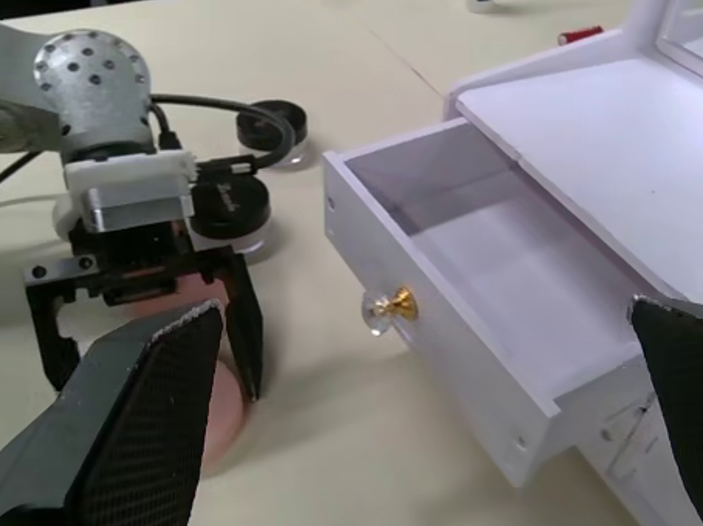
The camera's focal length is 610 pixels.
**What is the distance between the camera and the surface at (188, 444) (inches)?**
3.3 in

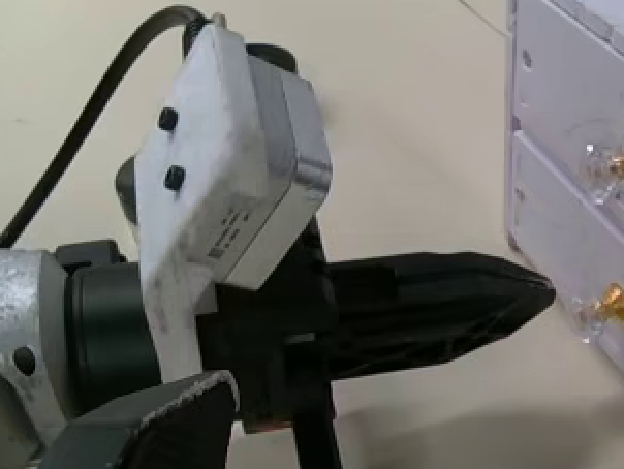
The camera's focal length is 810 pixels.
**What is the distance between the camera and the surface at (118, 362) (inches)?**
8.2 in

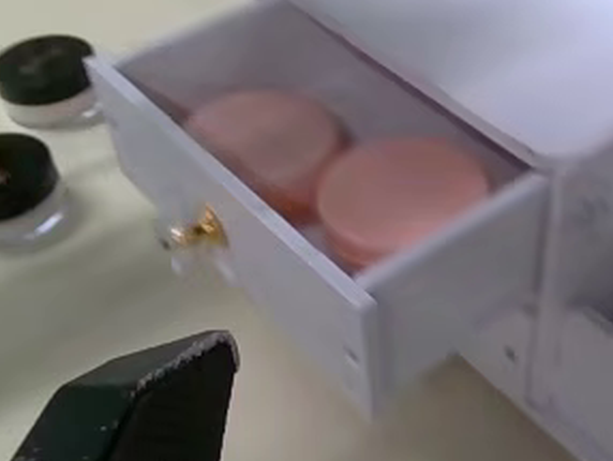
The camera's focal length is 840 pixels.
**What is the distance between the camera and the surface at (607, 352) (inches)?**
9.9 in

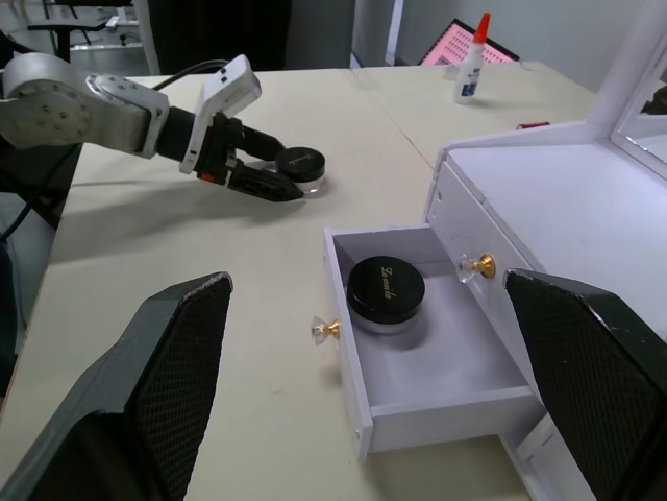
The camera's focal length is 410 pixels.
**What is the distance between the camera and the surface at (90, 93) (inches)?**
12.8 in

